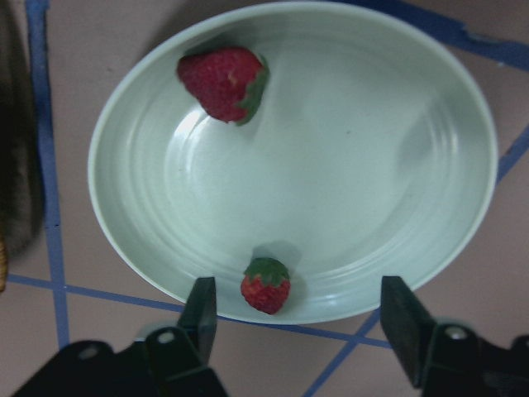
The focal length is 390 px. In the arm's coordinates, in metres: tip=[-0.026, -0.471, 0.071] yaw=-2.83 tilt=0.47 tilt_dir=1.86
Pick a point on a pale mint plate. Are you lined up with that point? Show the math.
Pale mint plate: at (357, 178)
Going straight down, the gripper lands at: (294, 188)
Offset right in the picture ≈ 0.034 m
Offset up in the picture ≈ 0.007 m
Picture right, in the arm's axes = (cos(yaw), sin(yaw)) = (cos(-2.83), sin(-2.83)) = (-0.952, -0.307)
Picture up, in the arm's axes = (-sin(yaw), cos(yaw)) = (0.307, -0.952)
Move = offset right × picture right + offset up × picture up = 0.034 × (-0.952, -0.307) + 0.007 × (0.307, -0.952) = (-0.030, -0.017) m
New position = tip + move = (-0.026, -0.471) + (-0.030, -0.017) = (-0.056, -0.488) m
Distance to move = √((-0.030)² + (-0.017)²) = 0.034 m
Lined up (within 0.02 m)? 0.034 ≥ 0.02, so no
